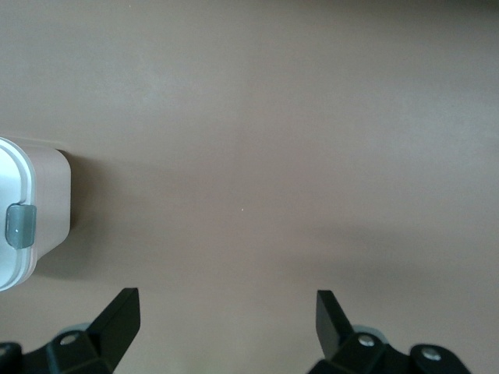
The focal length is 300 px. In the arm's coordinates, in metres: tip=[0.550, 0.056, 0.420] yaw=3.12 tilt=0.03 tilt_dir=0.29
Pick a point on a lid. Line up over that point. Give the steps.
Lid: pixel (18, 209)
Going straight down, the gripper lands at: (249, 192)
Gap right in the image: about -0.327 m
Gap up in the image: about 0.001 m
Image right, in the arm's axes = (cos(yaw), sin(yaw)) = (cos(3.12), sin(3.12)) = (-1.000, 0.022)
Image up, in the arm's axes = (-sin(yaw), cos(yaw)) = (-0.022, -1.000)
Move = gap right * image right + gap up * image up = -0.327 * (-1.000, 0.022) + 0.001 * (-0.022, -1.000) = (0.327, -0.008) m
Goal = tip + move = (0.550, 0.056) + (0.327, -0.008) = (0.877, 0.048) m
Distance to move = sqrt(0.327^2 + (-0.008)^2) = 0.327 m
Lined up before the move (within 0.02 m)? 0.327 >= 0.02, so no
